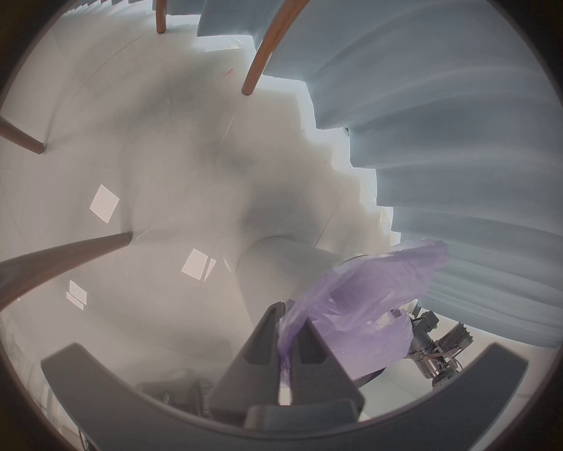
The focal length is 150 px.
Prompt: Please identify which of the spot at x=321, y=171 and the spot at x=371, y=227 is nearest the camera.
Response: spot at x=321, y=171

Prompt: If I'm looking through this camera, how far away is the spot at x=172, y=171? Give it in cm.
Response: 26

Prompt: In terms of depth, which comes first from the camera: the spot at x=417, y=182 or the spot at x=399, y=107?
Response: spot at x=399, y=107

